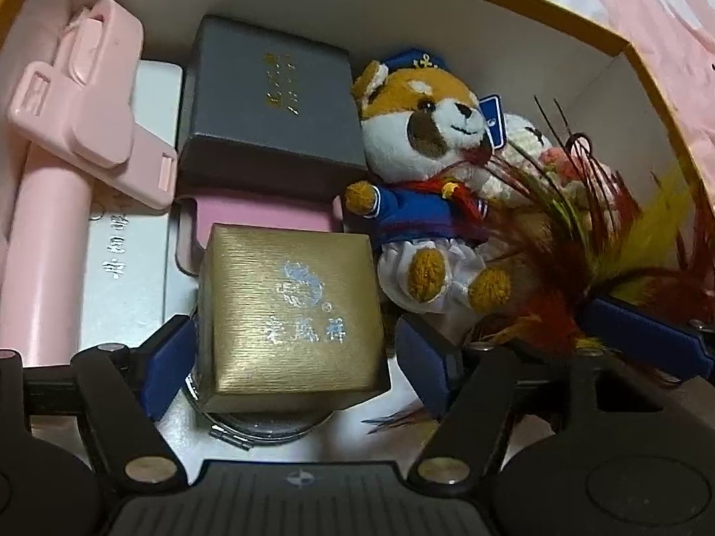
Where in the image do you see a pink selfie stick, and how far from the camera (in inches)? If it isn't there, say "absent".
=> (77, 135), 5.9 in
Determine the physical width of the grey jewellery box. Tell me briefly. If it isn't there, say "absent".
=> That'd be about 2.9 in.
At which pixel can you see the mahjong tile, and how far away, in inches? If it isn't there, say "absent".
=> absent
camera to the gold gift box distance pls
Tell me briefly. If it isn't there, say "absent".
=> Estimated at 5.9 in.
